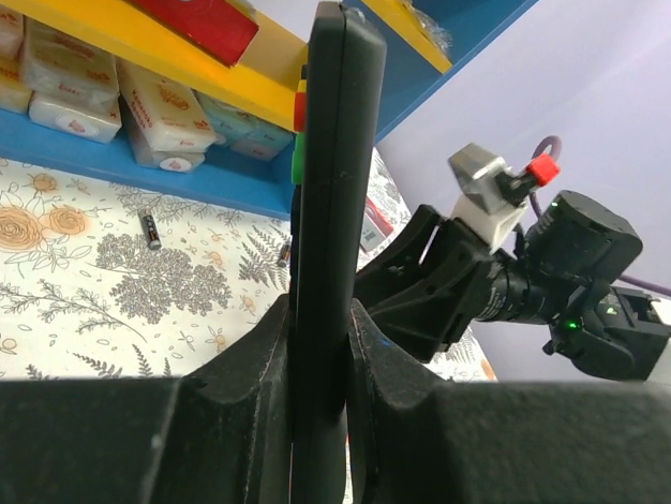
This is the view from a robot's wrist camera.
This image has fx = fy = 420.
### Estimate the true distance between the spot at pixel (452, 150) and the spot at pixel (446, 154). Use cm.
About 1.7 centimeters, straight-line.

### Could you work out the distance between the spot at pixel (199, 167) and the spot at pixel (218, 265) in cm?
Roughly 12.4 centimeters.

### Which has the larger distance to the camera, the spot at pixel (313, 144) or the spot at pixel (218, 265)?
I think the spot at pixel (218, 265).

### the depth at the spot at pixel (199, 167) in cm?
48.0 centimeters, roughly.

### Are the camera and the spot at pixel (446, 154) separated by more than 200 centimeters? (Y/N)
N

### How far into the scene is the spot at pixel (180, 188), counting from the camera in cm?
Close to 44.2 centimeters.

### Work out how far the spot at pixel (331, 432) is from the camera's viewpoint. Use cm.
10.7 centimeters from the camera.

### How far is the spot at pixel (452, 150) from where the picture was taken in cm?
I'd estimate 91.9 centimeters.

